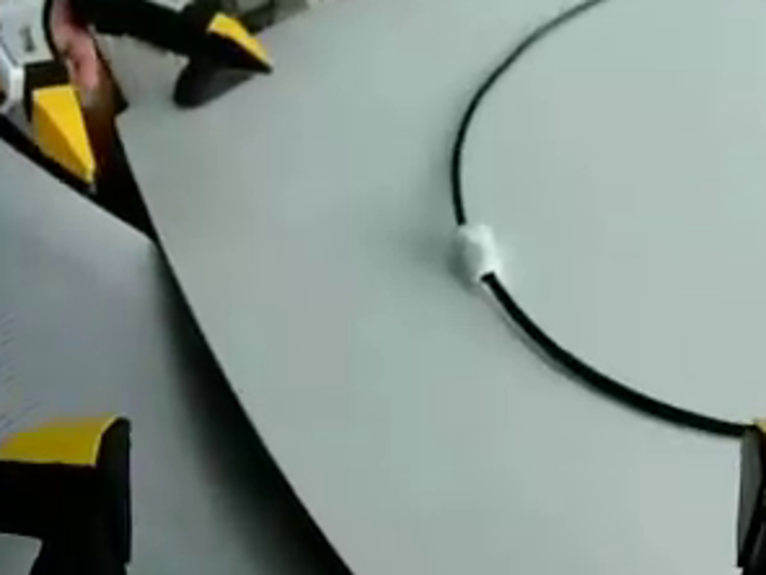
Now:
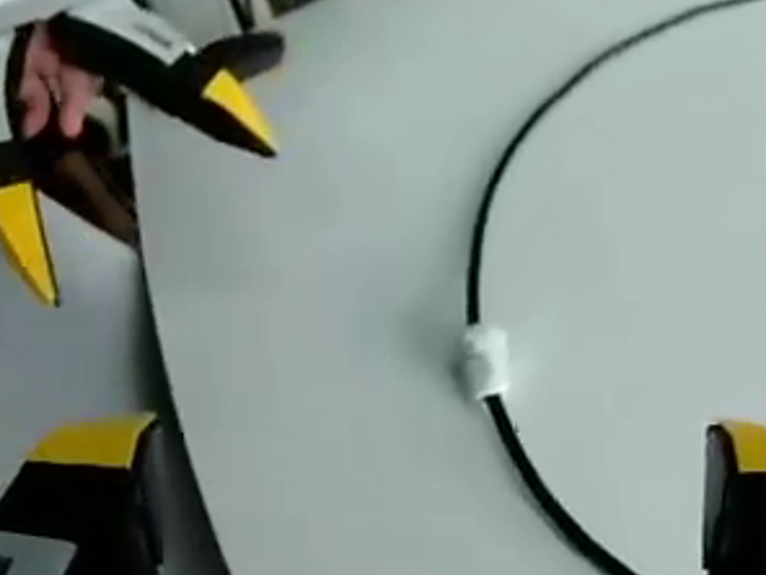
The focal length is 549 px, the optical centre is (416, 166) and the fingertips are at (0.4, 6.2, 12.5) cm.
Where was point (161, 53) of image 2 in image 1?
[169, 4]
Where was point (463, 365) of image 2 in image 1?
[460, 256]
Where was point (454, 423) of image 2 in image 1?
[456, 302]
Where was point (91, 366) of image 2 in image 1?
[122, 326]
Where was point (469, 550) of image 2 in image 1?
[490, 397]
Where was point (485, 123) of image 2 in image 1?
[447, 90]
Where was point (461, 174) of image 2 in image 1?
[433, 129]
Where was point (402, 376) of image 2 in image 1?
[404, 275]
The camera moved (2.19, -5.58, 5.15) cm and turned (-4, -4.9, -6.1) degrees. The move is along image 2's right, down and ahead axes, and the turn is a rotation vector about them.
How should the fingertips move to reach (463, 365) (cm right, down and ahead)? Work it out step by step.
Match in image 1: (460, 256)
Lens distortion: small
Corrected for the turn = (460, 256) rotated by (4, 4.9, 6.1) degrees = (499, 224)
Disparity in y = 224 - 365 = -141 px
Pixels from centre = 224 - 166 = 58 px
Depth = (focal length * move down - pixels from centre * move ahead) / disparity = (549 * (-5.58) - 58 * 5.15) / (-141) = (-3063.42 - 298.7) / (-141) = -3362.12 / (-141) = 23.8 cm
Right of the camera ≈ 2.2 cm
Down from the camera ≈ 9.1 cm
Offset = (right, down, depth) - fingertips = (2.2, 9.1, 23.8) - (0.4, 6.2, 12.5) = (1.8, 2.9, 11.3) cm
If I closed now, would that point be between the fingertips? no
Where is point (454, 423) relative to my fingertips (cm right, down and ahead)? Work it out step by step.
Match in image 1: (456, 302)
Lens distortion: too large to triangulate
Depth by eye ≈ 21.2 cm
Right of the camera ≈ 1.6 cm
Down from the camera ≈ 10.8 cm
Offset = (right, down, depth) - fingertips = (1.6, 10.8, 21.2) - (0.4, 6.2, 12.5) = (1.2, 4.6, 8.7) cm
If I closed now, would that point be between the fingertips? no
